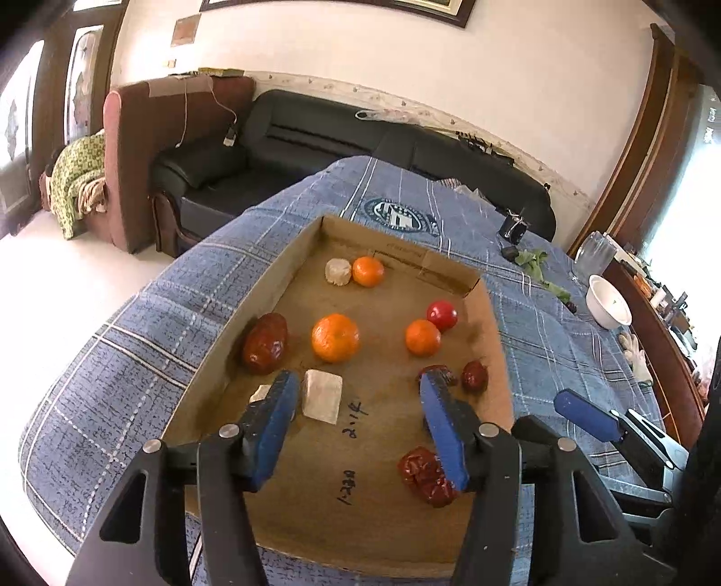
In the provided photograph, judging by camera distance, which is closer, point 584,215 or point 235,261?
point 235,261

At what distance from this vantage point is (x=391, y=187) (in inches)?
21.67

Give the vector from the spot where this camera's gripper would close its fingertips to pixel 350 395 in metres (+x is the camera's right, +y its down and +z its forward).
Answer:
(-0.006, 0.030, 0.058)

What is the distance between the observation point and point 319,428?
16.5 cm

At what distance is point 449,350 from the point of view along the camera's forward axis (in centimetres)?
25.3

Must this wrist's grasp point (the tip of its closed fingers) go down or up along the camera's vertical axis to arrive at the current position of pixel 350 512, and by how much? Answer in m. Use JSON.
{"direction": "down", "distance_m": 0.088}

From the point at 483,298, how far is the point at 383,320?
0.121 meters

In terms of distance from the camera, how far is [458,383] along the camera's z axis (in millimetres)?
224

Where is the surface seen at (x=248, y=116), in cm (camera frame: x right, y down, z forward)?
(-63.6, -106.6, 123.2)

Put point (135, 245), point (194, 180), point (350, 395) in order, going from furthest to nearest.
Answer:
point (135, 245), point (194, 180), point (350, 395)

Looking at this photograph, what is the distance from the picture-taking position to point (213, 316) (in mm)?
198

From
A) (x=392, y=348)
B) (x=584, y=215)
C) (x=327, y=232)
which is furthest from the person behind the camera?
(x=584, y=215)

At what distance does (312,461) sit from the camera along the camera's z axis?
147mm

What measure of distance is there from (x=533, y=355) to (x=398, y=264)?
20.6 cm

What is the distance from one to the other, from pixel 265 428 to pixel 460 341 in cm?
23.0

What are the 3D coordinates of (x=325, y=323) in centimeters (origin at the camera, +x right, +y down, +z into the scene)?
(-2.4, 1.4, 19.3)

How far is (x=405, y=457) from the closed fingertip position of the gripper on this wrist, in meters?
0.070

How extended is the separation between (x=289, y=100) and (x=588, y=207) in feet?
6.324

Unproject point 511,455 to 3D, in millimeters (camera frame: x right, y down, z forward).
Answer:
(43, 43, 61)

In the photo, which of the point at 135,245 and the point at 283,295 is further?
the point at 135,245

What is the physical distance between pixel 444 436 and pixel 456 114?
1664mm

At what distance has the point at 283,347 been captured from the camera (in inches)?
7.16

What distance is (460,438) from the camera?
7.2cm

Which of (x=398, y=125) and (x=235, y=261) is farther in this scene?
(x=398, y=125)

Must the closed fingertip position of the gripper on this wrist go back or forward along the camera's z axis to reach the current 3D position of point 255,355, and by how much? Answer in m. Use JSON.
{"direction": "forward", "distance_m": 0.036}

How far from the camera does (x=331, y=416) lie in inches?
6.13

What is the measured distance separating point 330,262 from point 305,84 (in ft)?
5.455
